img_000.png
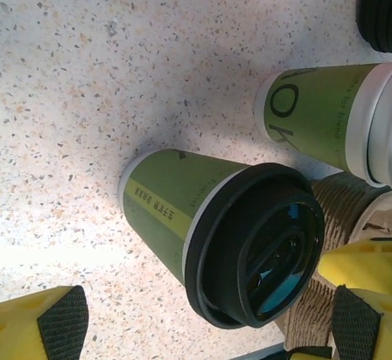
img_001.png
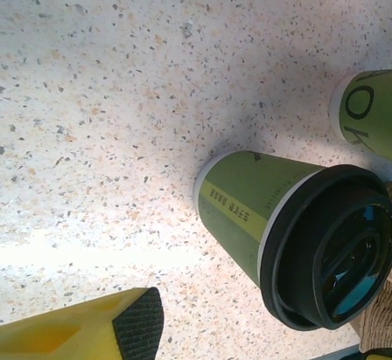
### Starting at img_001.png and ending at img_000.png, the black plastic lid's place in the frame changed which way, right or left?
Left

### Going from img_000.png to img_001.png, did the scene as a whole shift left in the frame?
No

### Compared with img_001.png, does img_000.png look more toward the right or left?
Right

